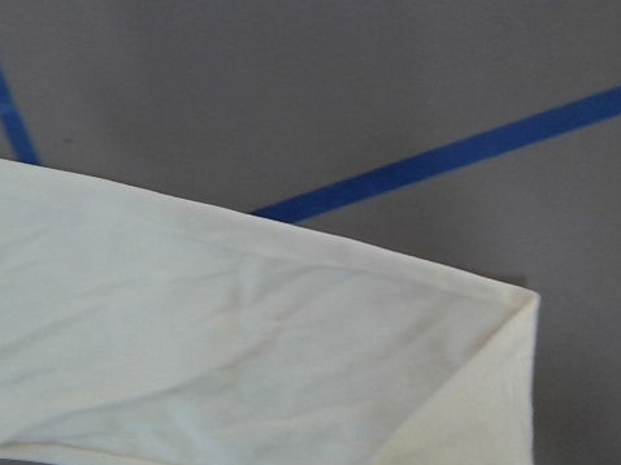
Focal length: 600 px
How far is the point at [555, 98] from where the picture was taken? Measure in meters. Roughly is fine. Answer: 0.23 m.
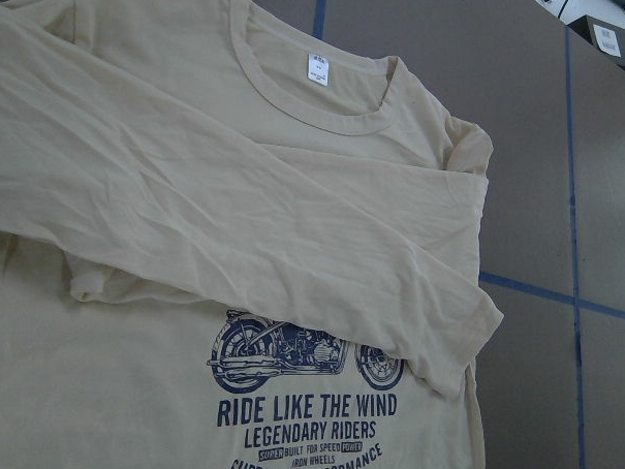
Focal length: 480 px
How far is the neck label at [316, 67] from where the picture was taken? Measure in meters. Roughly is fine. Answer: 0.42 m.
